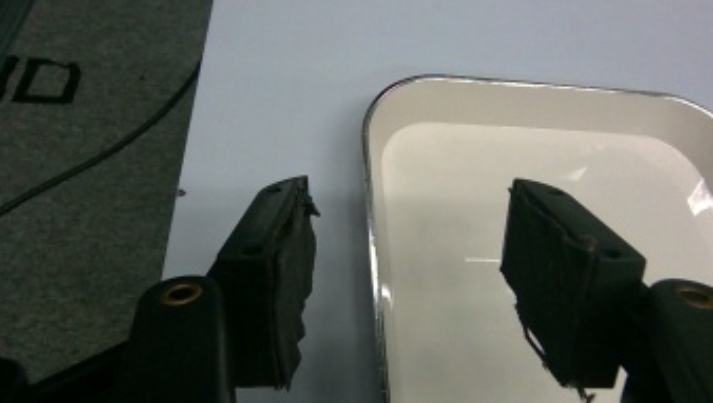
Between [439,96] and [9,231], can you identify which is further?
[9,231]

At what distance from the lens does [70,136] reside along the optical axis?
847 mm

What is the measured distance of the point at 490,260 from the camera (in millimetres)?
151

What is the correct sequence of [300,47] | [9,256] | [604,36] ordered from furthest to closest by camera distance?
[9,256]
[604,36]
[300,47]

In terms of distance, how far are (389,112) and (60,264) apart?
2.516ft

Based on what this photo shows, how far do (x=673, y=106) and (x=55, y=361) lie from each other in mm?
803

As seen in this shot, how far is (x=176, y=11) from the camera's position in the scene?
103.1 centimetres

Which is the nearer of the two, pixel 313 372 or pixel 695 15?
pixel 313 372

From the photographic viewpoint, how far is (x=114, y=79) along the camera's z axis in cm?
92.1

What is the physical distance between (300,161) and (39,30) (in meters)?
1.069

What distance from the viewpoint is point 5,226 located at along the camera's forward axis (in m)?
0.754

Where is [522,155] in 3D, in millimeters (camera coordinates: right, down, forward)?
(64, -18, 176)

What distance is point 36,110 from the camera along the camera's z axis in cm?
86.2

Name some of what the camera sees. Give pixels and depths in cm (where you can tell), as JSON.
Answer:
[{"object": "white tray", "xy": [553, 146], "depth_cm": 18.1}, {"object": "cable", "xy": [58, 180]}]

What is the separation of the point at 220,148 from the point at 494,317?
107 mm

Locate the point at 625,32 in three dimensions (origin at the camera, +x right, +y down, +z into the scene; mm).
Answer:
(135, -85, 224)

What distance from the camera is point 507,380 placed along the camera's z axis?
0.132m

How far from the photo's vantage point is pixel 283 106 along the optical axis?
17.2 cm
